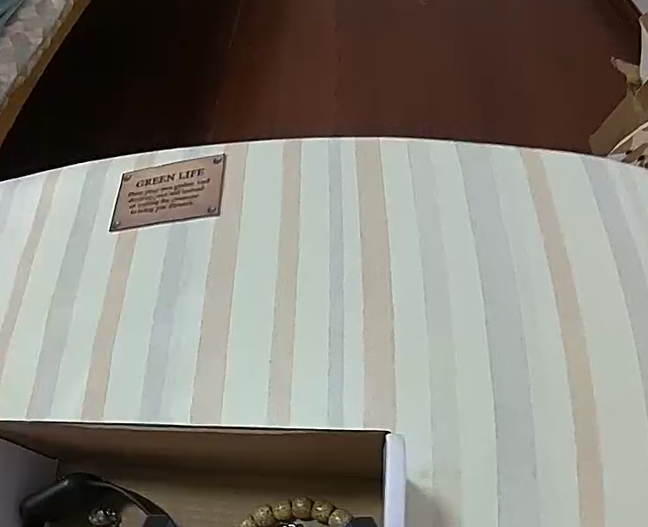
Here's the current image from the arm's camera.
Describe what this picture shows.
A pale surface with pastel stripes and a small brown plaque stands over a dark reddish-brown floor, with an open box holding a beaded bracelet and a black curved item at the bottom.

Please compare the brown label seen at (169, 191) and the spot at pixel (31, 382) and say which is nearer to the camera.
The spot at pixel (31, 382).

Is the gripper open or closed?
can't tell, its jaws aren't clearly visible

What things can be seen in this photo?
striped surface, brown plaque, open box, beaded bracelet, black curved item, dark reddish-brown floor, cardboard

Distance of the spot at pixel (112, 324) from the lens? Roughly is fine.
Approx. 11 inches.

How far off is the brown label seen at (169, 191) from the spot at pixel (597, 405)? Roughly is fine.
Approx. 11 inches.

